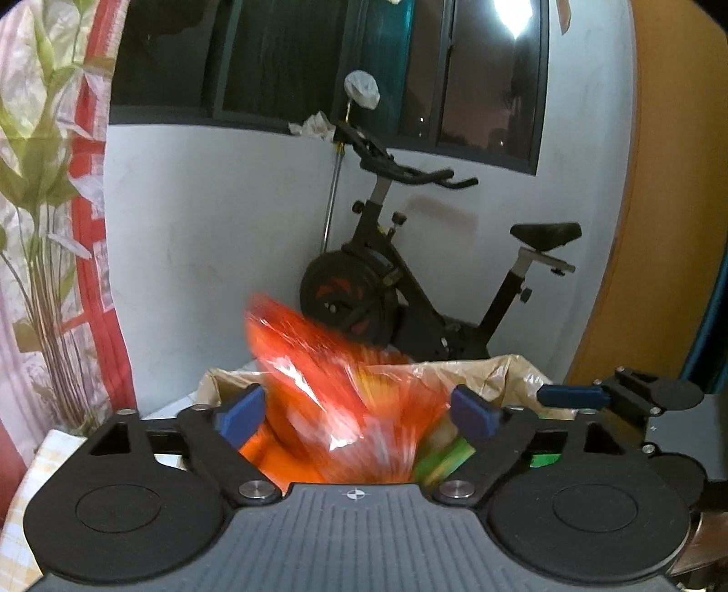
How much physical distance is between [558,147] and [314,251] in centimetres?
116.6

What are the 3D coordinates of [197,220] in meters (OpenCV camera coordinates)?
(-0.525, -0.292, 1.010)

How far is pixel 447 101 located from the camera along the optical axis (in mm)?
1307

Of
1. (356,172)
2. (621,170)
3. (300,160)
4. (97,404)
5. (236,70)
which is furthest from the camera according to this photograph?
(356,172)

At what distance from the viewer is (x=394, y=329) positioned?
1.35 m

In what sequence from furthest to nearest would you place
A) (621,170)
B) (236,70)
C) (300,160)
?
(300,160)
(236,70)
(621,170)

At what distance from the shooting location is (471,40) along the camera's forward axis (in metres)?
1.13

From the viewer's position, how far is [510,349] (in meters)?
1.30

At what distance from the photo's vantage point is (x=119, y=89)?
0.70 metres

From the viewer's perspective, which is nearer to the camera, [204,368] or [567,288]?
[567,288]

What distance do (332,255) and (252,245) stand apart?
31.9 cm

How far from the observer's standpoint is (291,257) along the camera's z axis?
1467 millimetres

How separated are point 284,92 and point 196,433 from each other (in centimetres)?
157.8

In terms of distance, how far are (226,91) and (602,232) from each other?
4.954ft

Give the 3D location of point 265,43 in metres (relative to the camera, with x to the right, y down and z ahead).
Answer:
(-0.389, -1.139, 1.099)

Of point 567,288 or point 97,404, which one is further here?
point 567,288

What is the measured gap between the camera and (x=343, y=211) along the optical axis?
1.59m

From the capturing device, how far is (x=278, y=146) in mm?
1212

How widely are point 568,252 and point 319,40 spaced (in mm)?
1499

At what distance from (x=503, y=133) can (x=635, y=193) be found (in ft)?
2.70

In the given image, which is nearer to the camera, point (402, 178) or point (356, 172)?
point (402, 178)

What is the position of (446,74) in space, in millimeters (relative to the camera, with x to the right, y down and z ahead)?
(417, -1081, 1265)

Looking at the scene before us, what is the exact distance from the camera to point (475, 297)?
135.1 cm
